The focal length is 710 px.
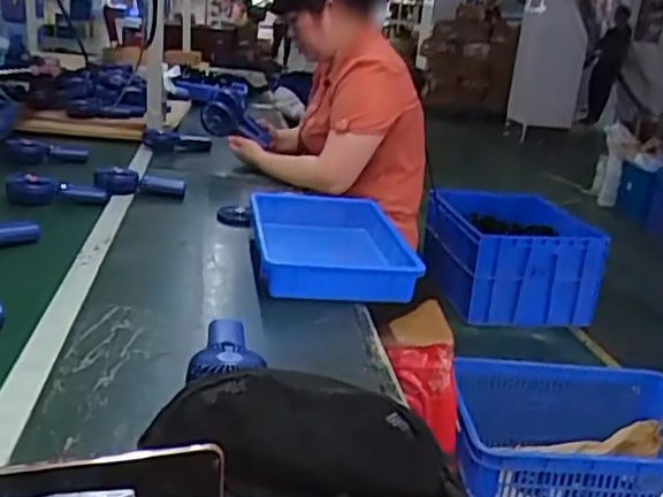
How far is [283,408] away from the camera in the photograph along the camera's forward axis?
0.622 metres

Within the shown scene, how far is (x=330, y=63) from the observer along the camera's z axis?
5.417 feet

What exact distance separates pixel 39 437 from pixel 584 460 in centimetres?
110.3

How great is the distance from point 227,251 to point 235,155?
2.058 ft

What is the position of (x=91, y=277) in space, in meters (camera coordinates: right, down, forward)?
(-0.345, 0.042, 1.020)

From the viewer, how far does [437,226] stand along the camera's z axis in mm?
2735

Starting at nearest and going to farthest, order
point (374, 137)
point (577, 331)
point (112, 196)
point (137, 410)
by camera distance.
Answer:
point (137, 410) < point (112, 196) < point (374, 137) < point (577, 331)

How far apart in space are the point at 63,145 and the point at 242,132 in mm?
438

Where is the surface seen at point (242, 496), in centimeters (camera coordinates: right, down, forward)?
(-7.6, 21.2, 60.8)

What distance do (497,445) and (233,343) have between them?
1.242m

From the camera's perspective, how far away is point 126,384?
765 millimetres

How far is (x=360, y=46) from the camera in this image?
166.7 centimetres

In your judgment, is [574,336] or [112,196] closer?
[112,196]

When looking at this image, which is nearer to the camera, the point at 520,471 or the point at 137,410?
the point at 137,410

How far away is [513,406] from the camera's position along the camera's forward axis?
1.856 meters

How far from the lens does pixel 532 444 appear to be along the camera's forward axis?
185.4cm

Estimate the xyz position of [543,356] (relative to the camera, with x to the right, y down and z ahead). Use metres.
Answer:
(0.780, 0.395, 2.607)

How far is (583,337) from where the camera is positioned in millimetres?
2662

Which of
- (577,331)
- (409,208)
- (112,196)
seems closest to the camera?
(112,196)

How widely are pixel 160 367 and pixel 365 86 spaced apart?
90.4 centimetres

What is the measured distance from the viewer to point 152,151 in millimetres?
1711

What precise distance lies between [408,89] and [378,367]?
0.859 meters

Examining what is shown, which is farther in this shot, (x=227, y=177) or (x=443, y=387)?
(x=227, y=177)
